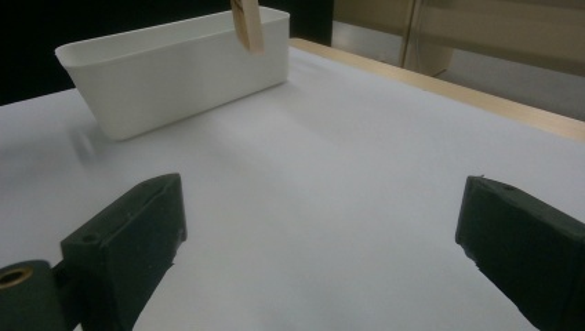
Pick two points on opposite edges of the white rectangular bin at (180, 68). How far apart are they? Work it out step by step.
Physical span ≈ 25.8 cm
Opposite edges: (82, 95), (287, 41)
Span in pixels = sqrt((287 - 82)^2 + (95 - 41)^2) = 212 px
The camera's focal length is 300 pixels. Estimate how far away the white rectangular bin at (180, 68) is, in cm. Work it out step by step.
Distance = focal length * physical span / span in pixels = 300 * 25.8 / 212 = 36.5 cm
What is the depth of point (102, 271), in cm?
5.7
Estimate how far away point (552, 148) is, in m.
0.305
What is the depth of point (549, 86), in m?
1.879
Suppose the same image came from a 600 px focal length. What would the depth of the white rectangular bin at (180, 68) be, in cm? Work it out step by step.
Distance = focal length * physical span / span in pixels = 600 * 25.8 / 212 = 73.0 cm
